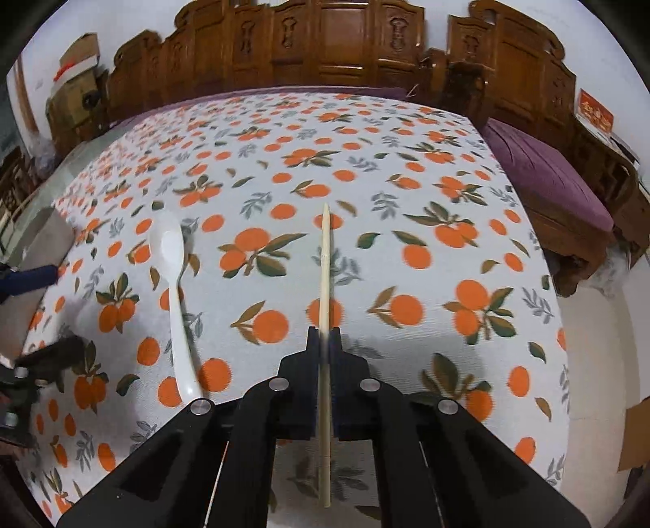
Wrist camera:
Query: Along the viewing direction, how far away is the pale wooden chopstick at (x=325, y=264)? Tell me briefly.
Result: Somewhere near 162 mm.
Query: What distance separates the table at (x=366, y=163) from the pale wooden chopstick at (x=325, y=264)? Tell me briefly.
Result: Close to 144 mm.
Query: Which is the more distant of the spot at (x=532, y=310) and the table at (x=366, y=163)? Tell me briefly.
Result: The table at (x=366, y=163) is more distant.
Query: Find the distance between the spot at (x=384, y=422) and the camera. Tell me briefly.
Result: 61 mm.
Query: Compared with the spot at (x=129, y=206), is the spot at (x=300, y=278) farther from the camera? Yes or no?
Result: No.
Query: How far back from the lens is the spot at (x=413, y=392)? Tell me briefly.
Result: The depth is 118 mm.
